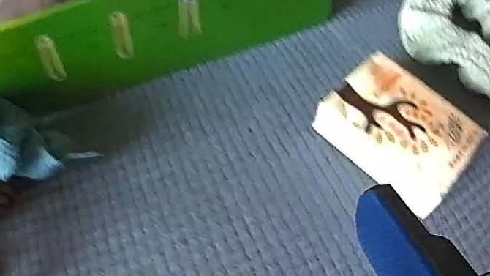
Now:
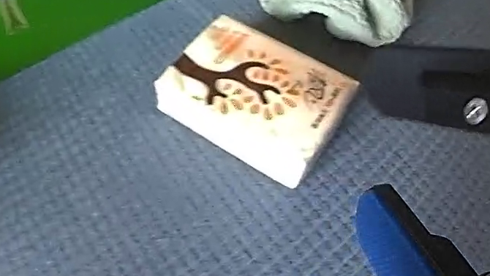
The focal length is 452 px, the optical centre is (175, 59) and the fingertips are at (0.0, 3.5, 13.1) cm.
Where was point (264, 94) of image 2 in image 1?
[412, 131]
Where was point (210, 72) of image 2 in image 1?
[370, 104]
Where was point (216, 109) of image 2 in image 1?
[372, 138]
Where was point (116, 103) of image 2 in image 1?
[274, 118]
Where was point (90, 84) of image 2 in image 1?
[249, 96]
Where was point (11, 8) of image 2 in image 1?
[191, 13]
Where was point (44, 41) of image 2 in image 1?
[206, 47]
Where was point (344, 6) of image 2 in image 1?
[479, 60]
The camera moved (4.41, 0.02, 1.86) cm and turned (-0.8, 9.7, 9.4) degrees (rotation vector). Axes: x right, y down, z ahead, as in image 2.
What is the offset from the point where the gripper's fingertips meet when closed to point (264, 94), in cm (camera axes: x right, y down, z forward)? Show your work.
Match in image 1: (412, 131)
Lens distortion: too large to triangulate
Estimated depth ≈ 18.4 cm
Right of the camera = (x - centre x) * depth / focal length = (264 - 175) * 18.4 / 452 = 3.6 cm
Down from the camera = (y - centre y) * depth / focal length = (94 - 59) * 18.4 / 452 = 1.4 cm
From the fingertips = (right, down, depth) - fingertips = (3.6, 1.4, 18.4) - (0.0, 3.5, 13.1) = (3.6, -2.1, 5.3) cm
Would the fingertips close on that exact spot? no
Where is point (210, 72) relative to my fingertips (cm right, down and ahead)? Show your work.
Match in image 1: (370, 104)
Lens distortion: too large to triangulate
Estimated depth ≈ 19.3 cm
Right of the camera = (x - centre x) * depth / focal length = (210 - 175) * 19.3 / 452 = 1.5 cm
Down from the camera = (y - centre y) * depth / focal length = (72 - 59) * 19.3 / 452 = 0.6 cm
From the fingertips = (right, down, depth) - fingertips = (1.5, 0.6, 19.3) - (0.0, 3.5, 13.1) = (1.5, -2.9, 6.2) cm
Would the fingertips close on that exact spot? no
